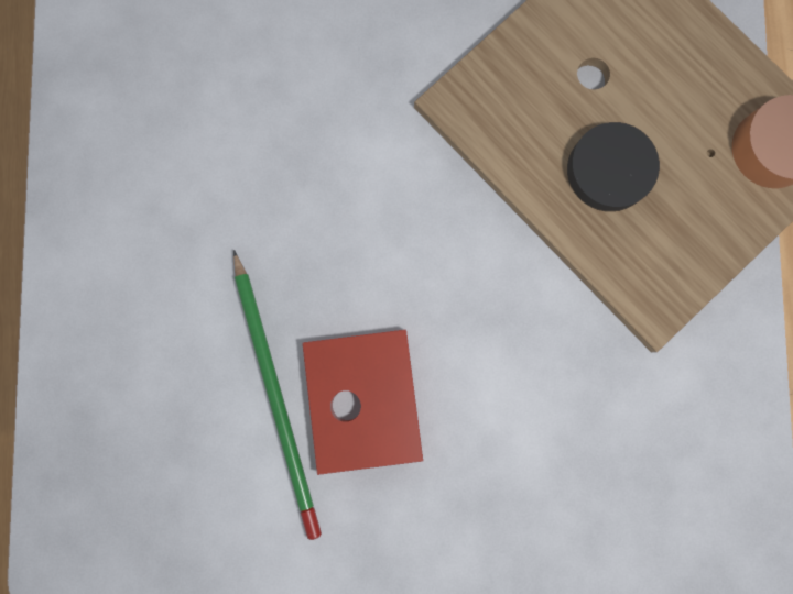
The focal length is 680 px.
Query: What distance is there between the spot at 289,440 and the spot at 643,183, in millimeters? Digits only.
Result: 209
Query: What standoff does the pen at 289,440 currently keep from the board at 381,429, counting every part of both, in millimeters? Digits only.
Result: 7
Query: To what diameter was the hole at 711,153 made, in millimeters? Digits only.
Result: 4
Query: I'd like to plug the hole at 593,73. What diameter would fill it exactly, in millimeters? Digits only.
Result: 16
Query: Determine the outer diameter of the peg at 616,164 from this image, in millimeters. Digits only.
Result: 42
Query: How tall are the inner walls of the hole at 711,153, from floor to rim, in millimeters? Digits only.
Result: 4
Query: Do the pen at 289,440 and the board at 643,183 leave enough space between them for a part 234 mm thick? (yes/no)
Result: No
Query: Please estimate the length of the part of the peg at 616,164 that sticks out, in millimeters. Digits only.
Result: 11
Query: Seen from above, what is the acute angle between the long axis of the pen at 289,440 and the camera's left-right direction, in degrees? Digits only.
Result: 73
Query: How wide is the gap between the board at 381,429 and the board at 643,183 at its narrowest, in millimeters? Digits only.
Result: 81
